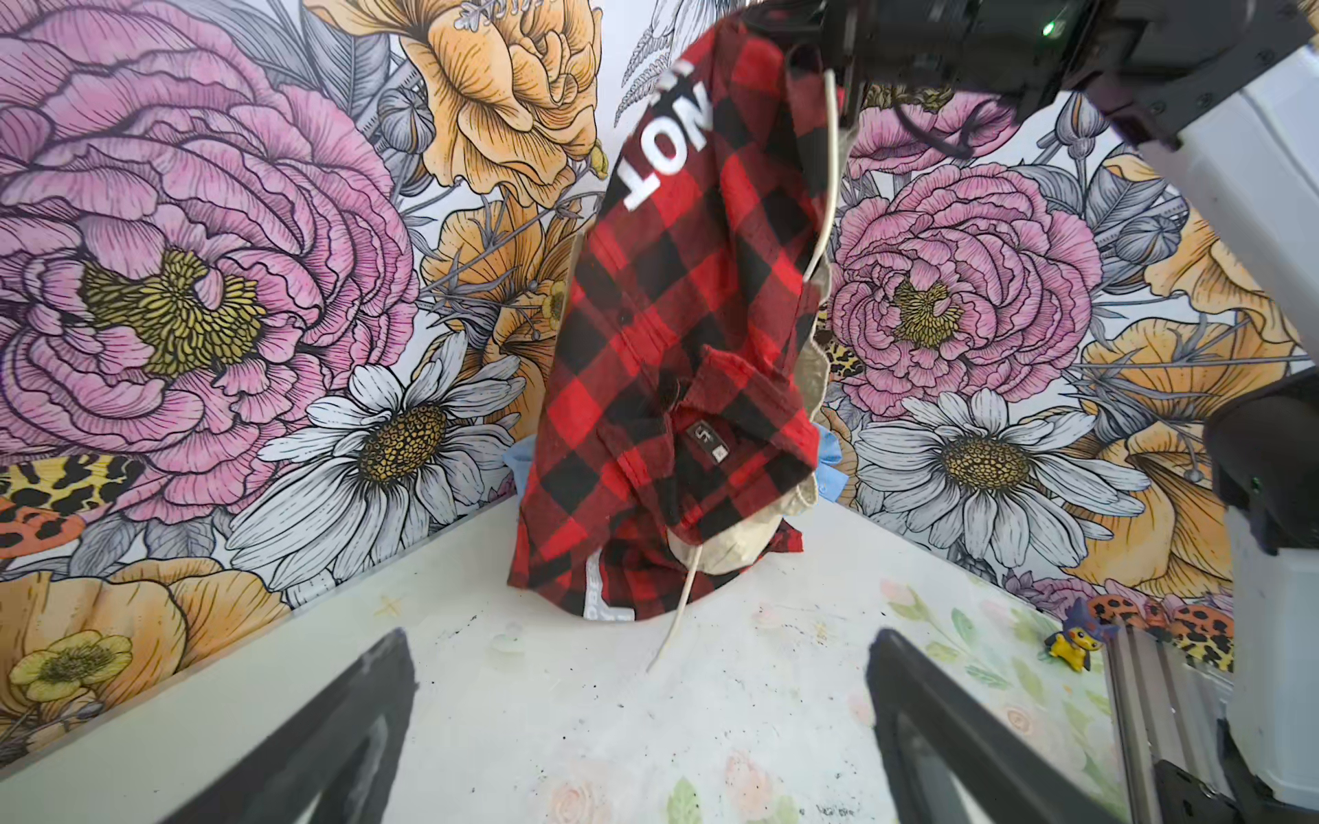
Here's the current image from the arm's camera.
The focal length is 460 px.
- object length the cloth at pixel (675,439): 20.6 inches
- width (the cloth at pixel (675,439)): 7.4 inches
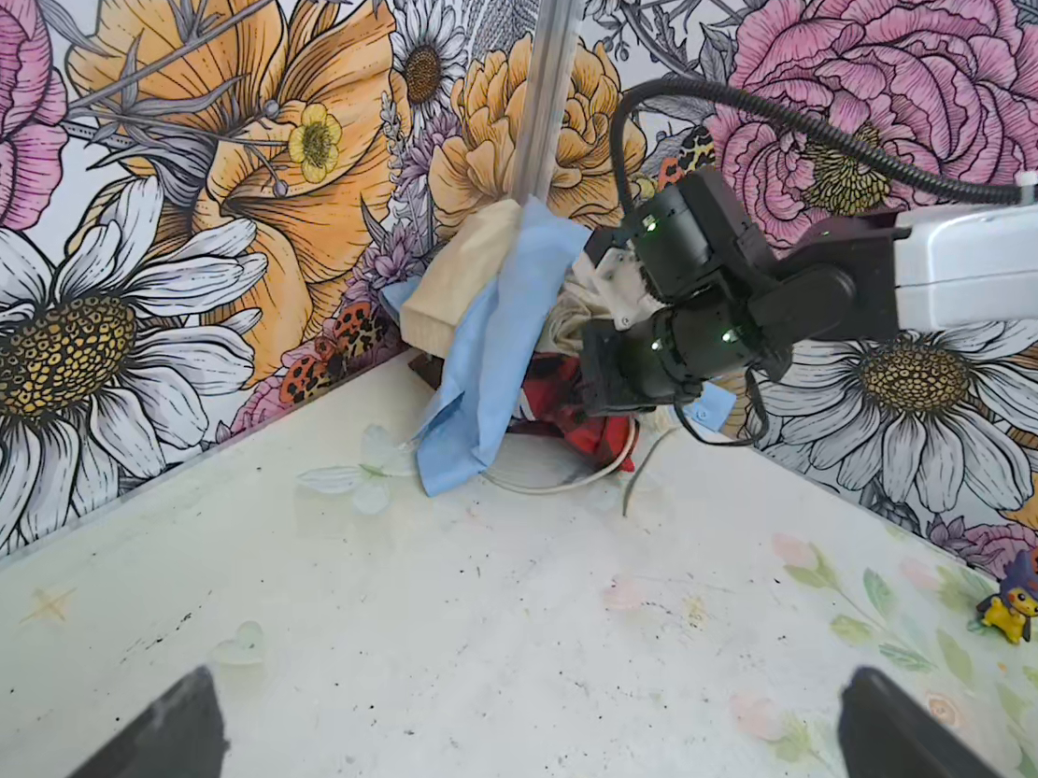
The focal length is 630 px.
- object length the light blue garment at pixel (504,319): 10.8 inches
